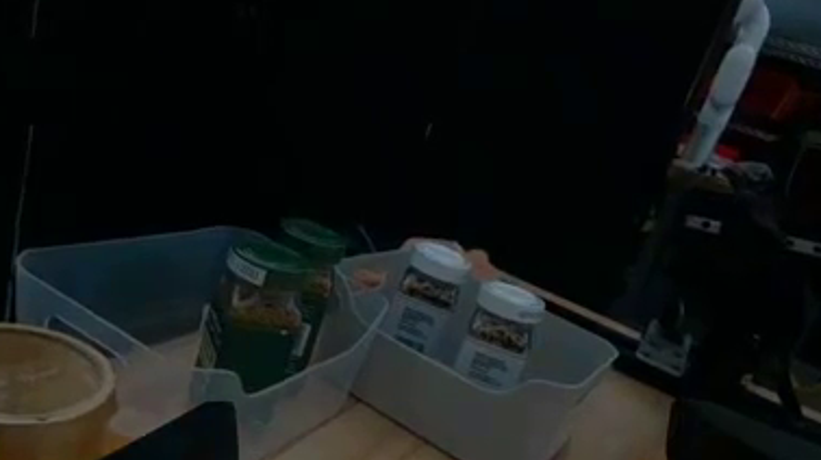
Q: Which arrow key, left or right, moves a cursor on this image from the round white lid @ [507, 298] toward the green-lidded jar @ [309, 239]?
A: Left.
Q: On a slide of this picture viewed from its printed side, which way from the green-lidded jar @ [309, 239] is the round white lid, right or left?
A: Right.
